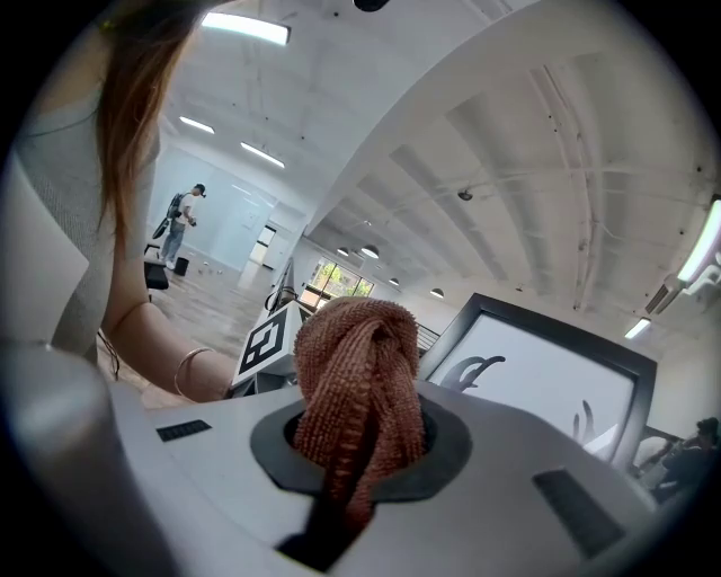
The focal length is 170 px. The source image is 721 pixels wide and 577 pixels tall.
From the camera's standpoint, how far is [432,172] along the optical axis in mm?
2903

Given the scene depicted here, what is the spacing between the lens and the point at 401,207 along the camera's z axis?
4.626 m

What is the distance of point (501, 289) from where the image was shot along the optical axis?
17.596ft

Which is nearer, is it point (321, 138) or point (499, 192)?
point (499, 192)

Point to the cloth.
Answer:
(359, 366)

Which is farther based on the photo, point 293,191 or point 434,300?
point 434,300

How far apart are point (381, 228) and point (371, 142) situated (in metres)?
5.568

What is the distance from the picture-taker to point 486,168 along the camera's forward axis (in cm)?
201.5

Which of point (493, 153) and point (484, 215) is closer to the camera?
point (493, 153)

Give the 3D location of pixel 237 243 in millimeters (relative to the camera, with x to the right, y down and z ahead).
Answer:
(-4123, -1532, 4598)

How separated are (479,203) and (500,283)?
4010mm

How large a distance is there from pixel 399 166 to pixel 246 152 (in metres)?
4.672

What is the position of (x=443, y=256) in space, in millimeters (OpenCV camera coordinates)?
(3037, -1385, 6263)

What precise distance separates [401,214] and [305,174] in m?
3.280

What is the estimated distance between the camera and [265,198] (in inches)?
183.30

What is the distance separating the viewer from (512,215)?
8.207 ft

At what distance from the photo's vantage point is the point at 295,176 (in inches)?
183.67

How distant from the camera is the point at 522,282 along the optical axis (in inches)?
172.43
